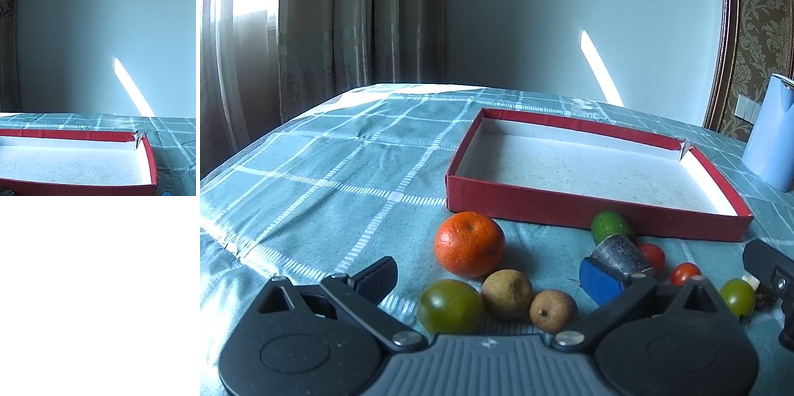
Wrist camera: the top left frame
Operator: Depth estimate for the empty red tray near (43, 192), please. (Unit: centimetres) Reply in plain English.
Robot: The empty red tray near (43, 192) lies at roughly 23.2 cm from the camera.
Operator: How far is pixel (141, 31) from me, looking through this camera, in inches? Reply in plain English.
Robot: Pixel (141, 31) sits 45.6 in from the camera.
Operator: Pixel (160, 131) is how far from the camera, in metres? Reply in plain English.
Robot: The depth of pixel (160, 131) is 0.543 m.
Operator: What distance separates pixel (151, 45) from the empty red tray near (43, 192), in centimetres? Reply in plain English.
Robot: Taking depth into account, pixel (151, 45) and the empty red tray near (43, 192) are 104.5 cm apart.
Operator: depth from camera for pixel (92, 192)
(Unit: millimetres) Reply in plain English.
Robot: From the lens, pixel (92, 192) is about 228 mm away.
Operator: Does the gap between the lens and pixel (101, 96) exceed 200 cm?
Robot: no
